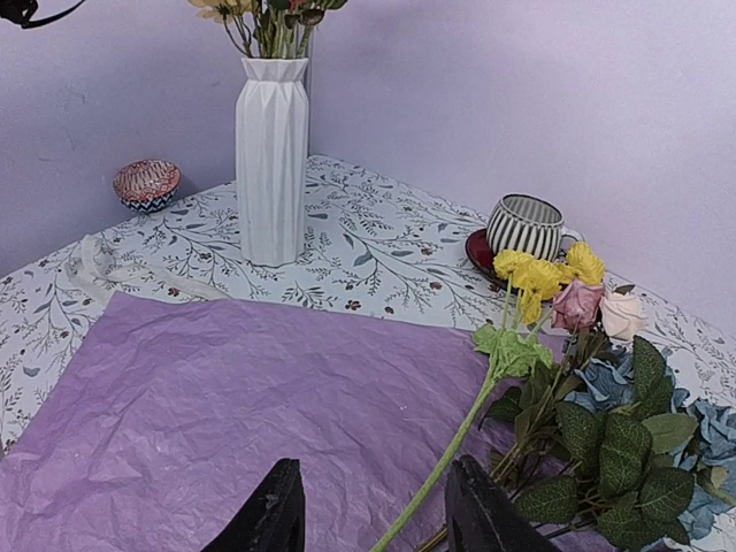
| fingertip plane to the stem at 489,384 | 6.9 in |
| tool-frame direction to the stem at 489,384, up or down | Down |
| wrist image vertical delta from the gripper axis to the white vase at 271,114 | 3.1 in up |
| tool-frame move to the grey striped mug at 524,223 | 7.3 in right, 1.8 in down, 14.1 in forward |
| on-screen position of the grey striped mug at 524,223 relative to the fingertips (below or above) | Above |
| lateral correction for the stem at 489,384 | Right |
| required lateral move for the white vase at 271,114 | Left |
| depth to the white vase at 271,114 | 14.2 in |
